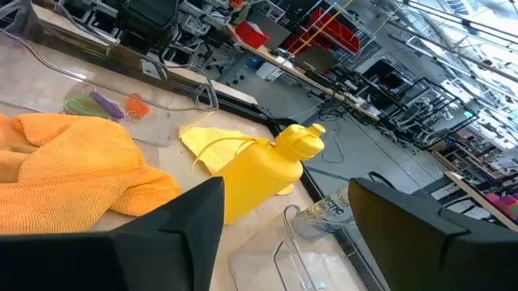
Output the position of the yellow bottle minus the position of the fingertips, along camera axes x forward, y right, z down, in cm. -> 21.4, -0.5, 1.1
